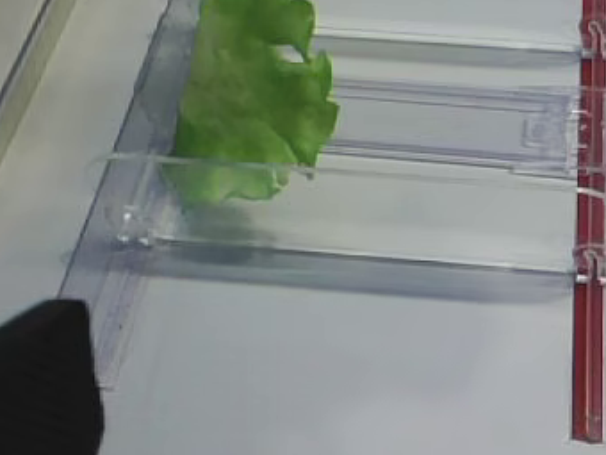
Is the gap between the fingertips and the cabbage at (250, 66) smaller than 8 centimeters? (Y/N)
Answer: N
